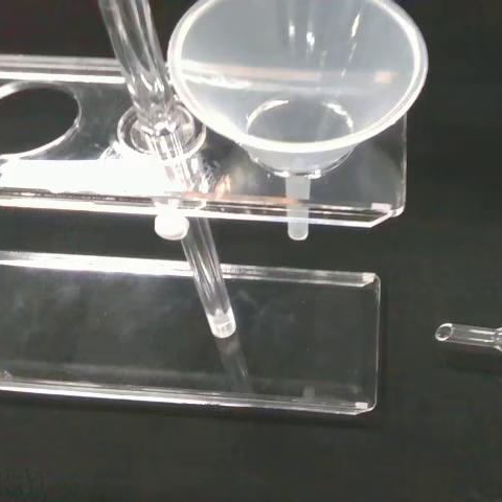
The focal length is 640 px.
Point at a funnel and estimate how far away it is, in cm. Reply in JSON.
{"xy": [297, 78], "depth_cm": 25.8}
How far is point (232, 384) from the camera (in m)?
0.39
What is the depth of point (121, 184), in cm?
24.4
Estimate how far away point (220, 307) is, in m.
0.38
